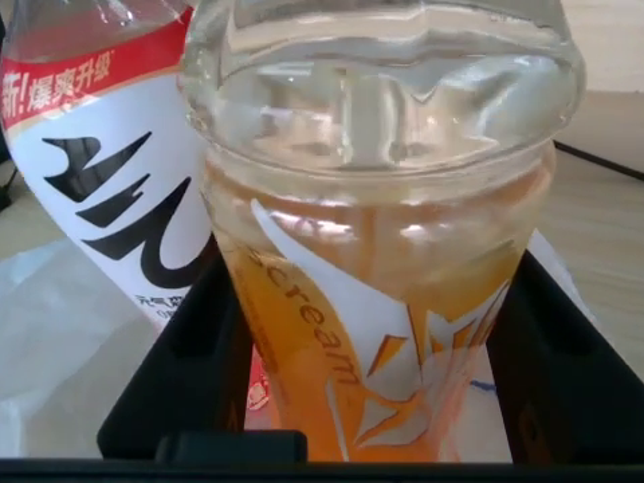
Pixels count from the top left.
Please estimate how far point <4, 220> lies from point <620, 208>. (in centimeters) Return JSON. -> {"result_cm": 40.9}
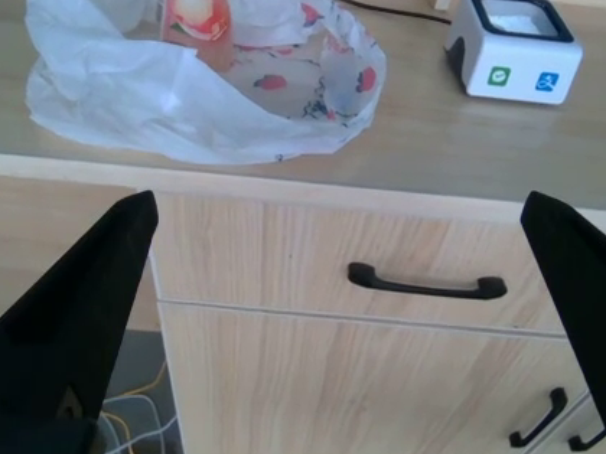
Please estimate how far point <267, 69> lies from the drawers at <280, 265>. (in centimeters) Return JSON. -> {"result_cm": 19.2}
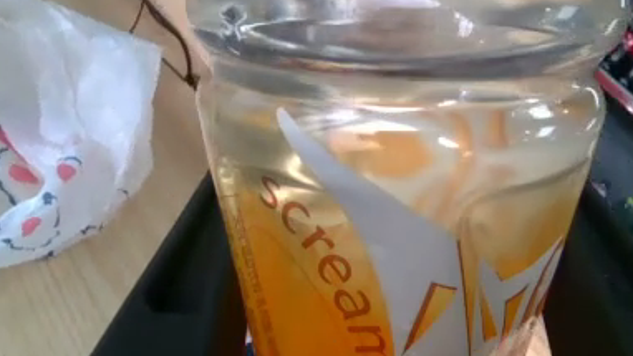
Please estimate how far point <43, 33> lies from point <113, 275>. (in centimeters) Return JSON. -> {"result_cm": 16.7}
